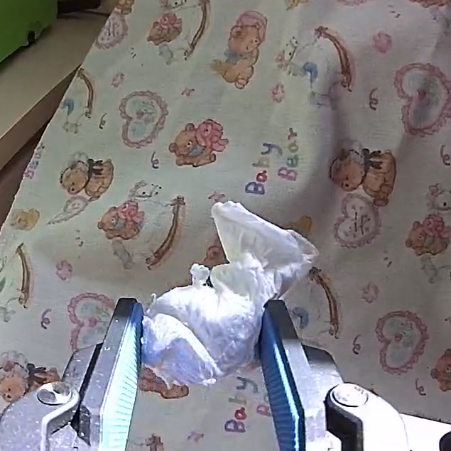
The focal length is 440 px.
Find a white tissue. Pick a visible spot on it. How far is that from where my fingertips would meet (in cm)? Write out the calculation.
Where the fingertips would meet: pixel (196, 312), depth ≈ 13.1 cm
White tissue: pixel (201, 332), depth ≈ 11.2 cm
Forward = object depth - fingertip depth = 11.2 - 13.1 = -1.9 cm
Right of the fingertips ≈ 0.1 cm
Down from the fingertips ≈ 0.1 cm
Straight-line distance = sqrt(forward^2 + right^2 + down^2) = sqrt((-1.9)^2 + 0.1^2 + 0.1^2) = 1.9 cm
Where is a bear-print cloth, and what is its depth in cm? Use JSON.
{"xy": [371, 37], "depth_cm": 19.6}
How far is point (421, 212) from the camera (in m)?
0.207
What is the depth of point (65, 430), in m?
0.072
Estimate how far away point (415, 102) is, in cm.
19.3
